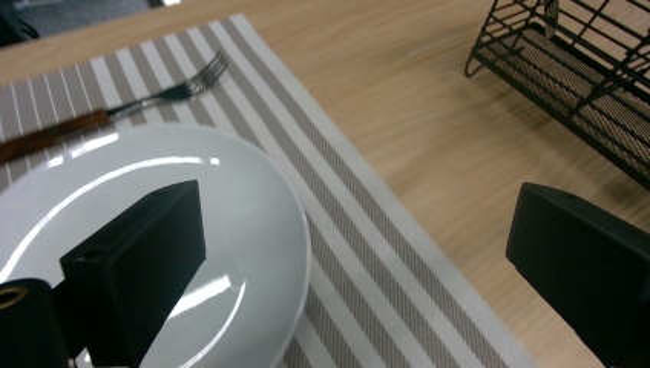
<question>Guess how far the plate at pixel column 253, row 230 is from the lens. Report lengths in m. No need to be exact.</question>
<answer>0.22 meters.</answer>
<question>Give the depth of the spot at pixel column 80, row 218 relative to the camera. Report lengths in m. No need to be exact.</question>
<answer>0.22 meters.</answer>
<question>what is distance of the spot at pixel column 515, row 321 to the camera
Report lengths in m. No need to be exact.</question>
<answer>0.19 meters.</answer>
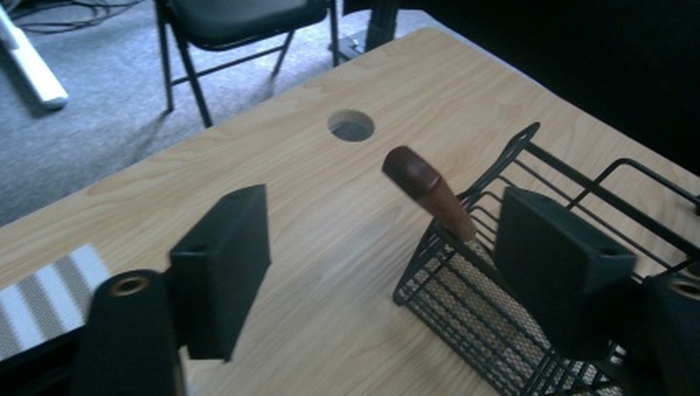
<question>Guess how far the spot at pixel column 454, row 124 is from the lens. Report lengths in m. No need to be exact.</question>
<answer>0.40 meters.</answer>
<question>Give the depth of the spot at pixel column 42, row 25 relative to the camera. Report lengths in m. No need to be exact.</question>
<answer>1.40 meters.</answer>
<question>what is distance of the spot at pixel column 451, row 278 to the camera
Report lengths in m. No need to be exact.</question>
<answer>0.28 meters.</answer>
